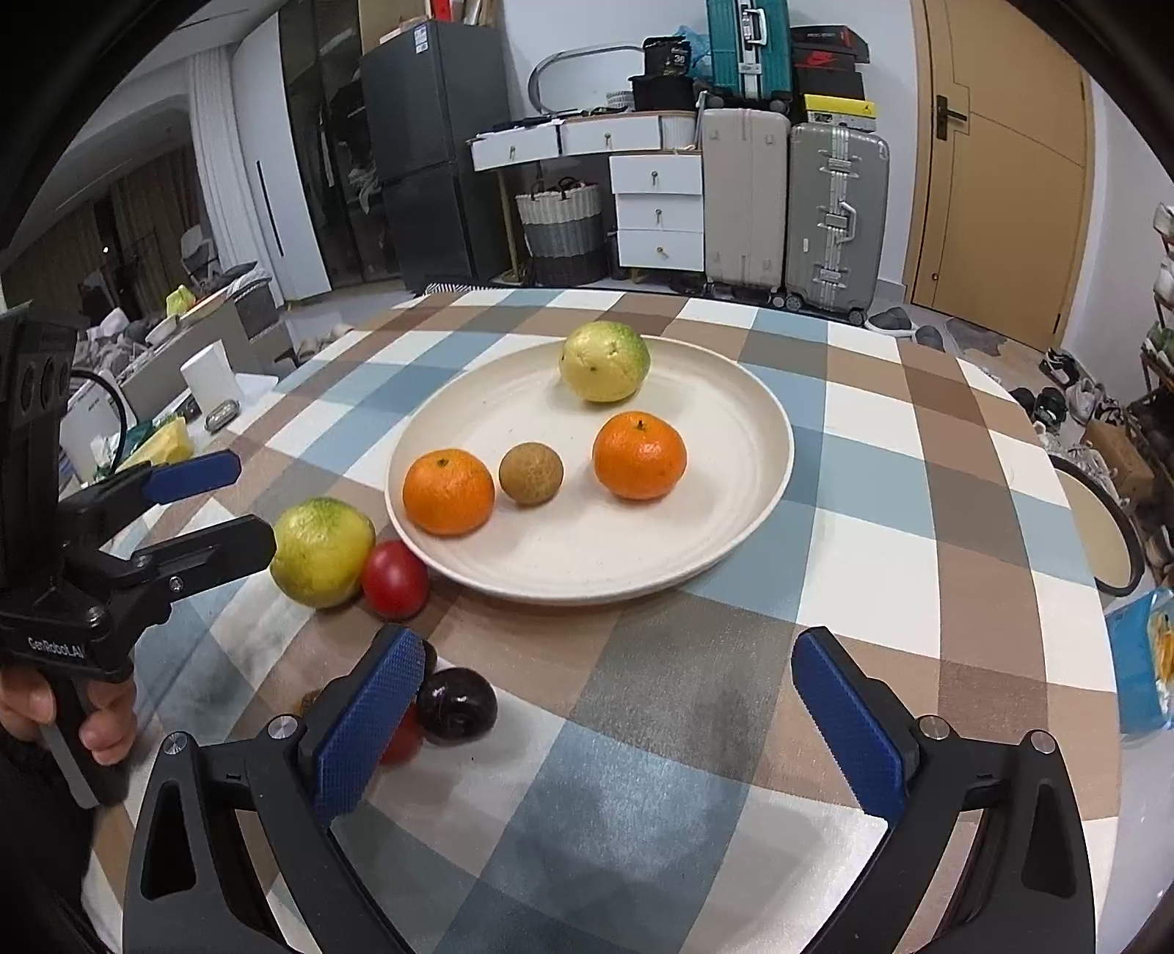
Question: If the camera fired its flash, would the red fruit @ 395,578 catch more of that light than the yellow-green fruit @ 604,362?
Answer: yes

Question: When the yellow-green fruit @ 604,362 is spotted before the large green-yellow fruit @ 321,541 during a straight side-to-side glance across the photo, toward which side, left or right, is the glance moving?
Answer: left

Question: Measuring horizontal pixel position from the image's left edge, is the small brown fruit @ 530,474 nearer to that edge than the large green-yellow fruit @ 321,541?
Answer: no

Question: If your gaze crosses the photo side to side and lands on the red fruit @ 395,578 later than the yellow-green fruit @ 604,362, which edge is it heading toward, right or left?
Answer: left

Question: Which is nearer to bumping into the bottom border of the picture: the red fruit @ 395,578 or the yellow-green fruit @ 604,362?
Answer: the red fruit

